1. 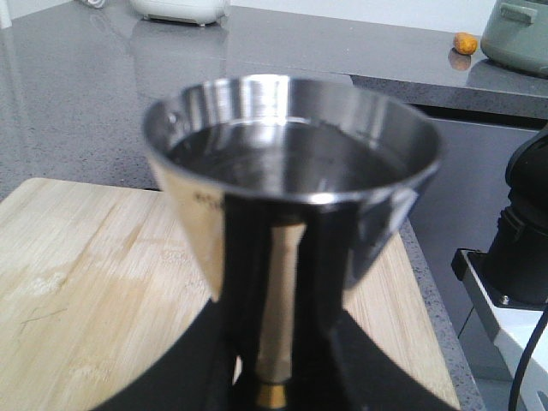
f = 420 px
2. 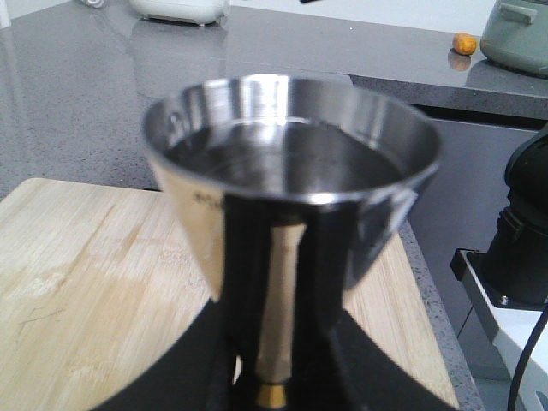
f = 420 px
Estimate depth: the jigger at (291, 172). About 11.3cm
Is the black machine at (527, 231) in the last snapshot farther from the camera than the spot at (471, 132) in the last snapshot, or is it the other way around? The spot at (471, 132) in the last snapshot
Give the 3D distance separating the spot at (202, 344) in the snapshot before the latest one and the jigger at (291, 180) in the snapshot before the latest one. About 3.7cm
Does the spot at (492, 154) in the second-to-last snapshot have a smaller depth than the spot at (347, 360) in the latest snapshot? No
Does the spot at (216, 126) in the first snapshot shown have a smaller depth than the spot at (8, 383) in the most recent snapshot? Yes
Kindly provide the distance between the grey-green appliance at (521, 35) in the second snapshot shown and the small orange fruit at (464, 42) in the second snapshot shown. About 15.7cm
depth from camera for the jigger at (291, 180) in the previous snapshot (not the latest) About 9.0cm
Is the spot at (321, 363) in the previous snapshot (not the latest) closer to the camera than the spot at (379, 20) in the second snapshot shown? Yes
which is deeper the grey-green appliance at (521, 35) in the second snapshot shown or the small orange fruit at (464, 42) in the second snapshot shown The small orange fruit
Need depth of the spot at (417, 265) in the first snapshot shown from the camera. About 29.3cm
